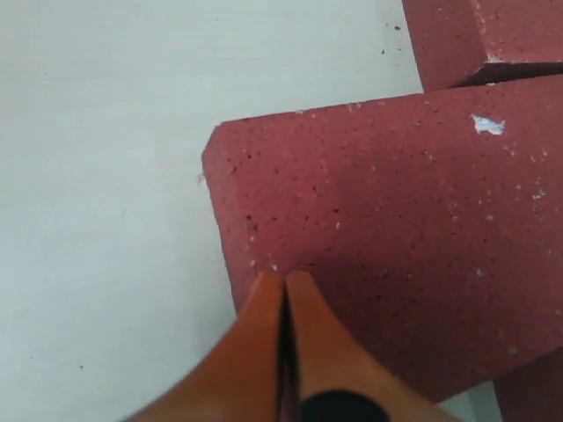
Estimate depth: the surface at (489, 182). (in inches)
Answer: Somewhere near 7.3 in.
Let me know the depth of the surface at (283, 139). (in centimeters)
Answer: Somewhere near 16.2 cm.
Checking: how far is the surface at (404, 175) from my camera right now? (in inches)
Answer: Looks like 6.8 in.
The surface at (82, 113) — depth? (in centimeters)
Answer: Depth: 19.0 cm.
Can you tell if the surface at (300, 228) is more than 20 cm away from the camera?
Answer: No.
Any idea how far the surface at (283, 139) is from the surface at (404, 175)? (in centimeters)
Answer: About 5.2 cm.
